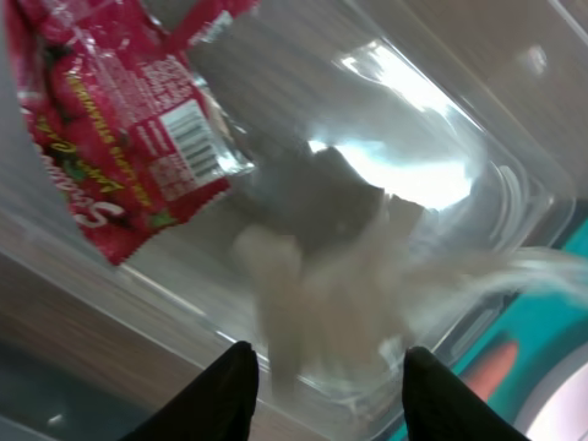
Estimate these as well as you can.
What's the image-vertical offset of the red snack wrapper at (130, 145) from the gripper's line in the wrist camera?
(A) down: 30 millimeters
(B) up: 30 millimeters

(B) up: 30 millimeters

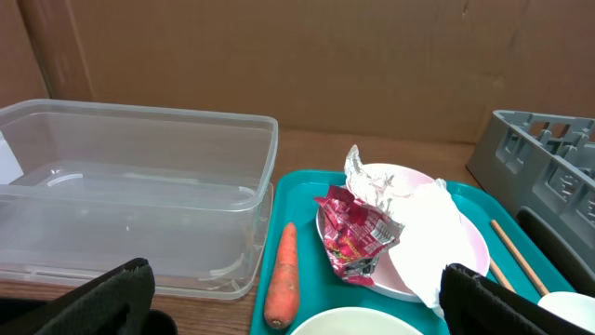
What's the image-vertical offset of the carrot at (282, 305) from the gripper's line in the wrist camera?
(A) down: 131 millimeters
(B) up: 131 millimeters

(A) down: 131 millimeters

